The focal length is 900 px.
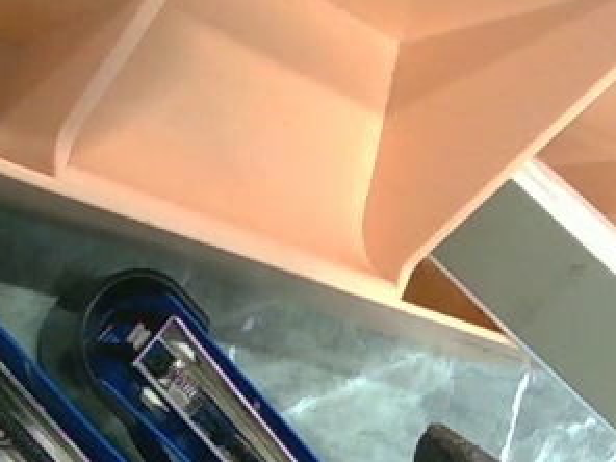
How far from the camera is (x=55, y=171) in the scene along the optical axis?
0.463 ft

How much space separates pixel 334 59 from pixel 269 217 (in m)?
0.038

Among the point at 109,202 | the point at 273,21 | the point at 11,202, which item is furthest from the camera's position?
the point at 273,21

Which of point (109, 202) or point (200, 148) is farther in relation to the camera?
point (200, 148)

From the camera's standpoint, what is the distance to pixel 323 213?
19.6 cm

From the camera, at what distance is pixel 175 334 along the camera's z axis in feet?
0.597

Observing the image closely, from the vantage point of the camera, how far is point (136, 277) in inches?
7.28

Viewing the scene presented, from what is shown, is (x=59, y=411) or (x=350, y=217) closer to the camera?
(x=59, y=411)

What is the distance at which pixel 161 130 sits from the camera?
0.171m

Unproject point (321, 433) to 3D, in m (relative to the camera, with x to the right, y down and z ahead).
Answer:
(0.003, 0.053, 0.231)

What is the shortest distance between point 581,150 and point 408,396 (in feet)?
0.267

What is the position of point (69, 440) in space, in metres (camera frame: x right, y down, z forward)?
(-0.046, 0.040, 0.166)

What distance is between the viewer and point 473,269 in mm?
209

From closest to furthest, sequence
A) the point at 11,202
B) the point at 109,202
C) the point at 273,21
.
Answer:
the point at 109,202 → the point at 11,202 → the point at 273,21

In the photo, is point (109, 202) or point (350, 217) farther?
point (350, 217)

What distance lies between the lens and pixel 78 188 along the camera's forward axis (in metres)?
0.143

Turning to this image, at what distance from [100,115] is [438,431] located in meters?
0.081

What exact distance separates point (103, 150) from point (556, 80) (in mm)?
85

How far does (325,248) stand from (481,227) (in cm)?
3.7

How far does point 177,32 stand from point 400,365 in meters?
0.117

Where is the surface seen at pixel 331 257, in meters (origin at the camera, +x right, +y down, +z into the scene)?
(0.005, 0.006, 0.195)

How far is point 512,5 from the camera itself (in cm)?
18.3

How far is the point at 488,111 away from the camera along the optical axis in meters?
0.186
